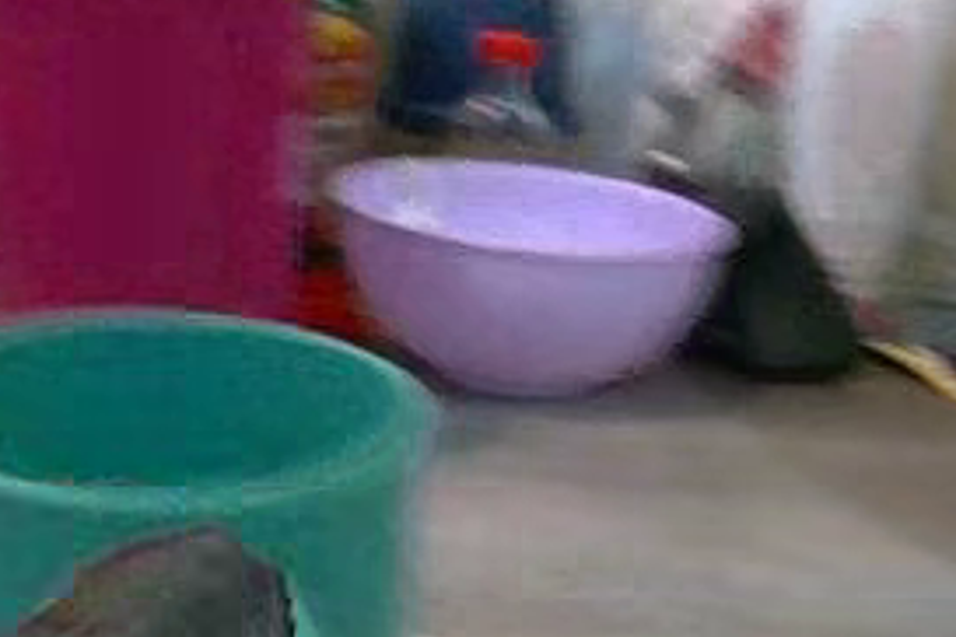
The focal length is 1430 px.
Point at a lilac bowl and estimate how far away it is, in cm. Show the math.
Pixel: (537, 281)
Edge pixels: (351, 265), (710, 298)
Span in the image = sqrt((710 - 351)^2 + (298 - 265)^2) = 361 px
True span ≈ 12.1 cm
Distance = focal length * true span / span in the image = 1430 * 12.1 / 361 = 47.9 cm
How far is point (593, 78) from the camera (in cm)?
58.5
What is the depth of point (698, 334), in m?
0.533
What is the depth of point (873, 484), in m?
0.455
